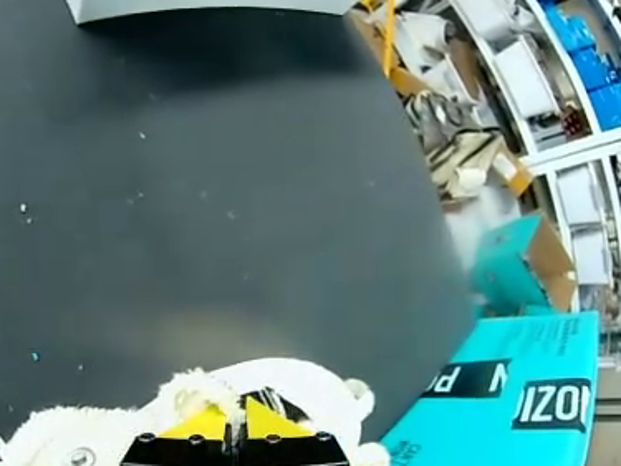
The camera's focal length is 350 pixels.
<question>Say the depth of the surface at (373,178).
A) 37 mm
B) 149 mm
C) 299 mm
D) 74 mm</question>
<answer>C</answer>
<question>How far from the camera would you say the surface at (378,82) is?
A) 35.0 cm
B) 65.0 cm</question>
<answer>A</answer>
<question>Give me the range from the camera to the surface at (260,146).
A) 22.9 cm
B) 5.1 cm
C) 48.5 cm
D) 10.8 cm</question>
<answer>A</answer>
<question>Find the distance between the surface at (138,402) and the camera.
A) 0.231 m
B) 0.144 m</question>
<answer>B</answer>
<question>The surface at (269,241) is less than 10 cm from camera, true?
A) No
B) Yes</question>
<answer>A</answer>
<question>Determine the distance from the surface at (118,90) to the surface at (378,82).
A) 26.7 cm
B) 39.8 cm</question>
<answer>A</answer>
